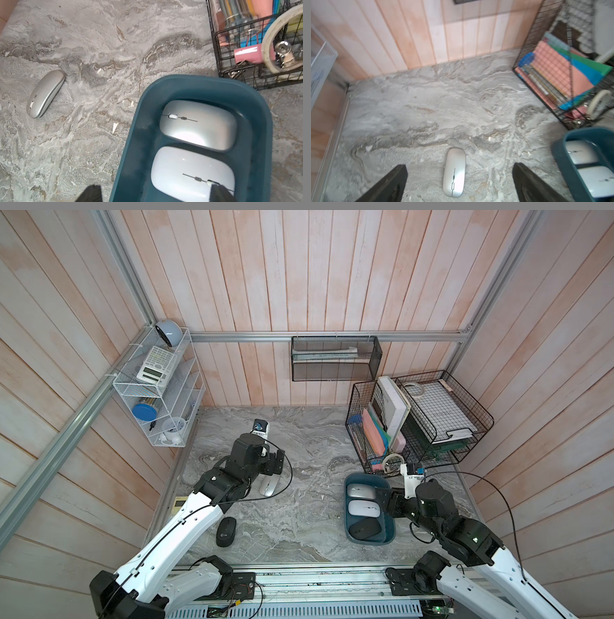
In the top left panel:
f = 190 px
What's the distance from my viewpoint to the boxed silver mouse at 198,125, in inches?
10.6 inches.
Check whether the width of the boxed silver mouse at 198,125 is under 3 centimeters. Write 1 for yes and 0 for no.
0
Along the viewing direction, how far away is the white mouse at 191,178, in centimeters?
24.5 centimeters.
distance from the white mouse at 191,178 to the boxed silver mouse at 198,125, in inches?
2.5 inches.
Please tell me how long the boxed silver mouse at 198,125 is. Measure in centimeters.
10.7 centimeters.
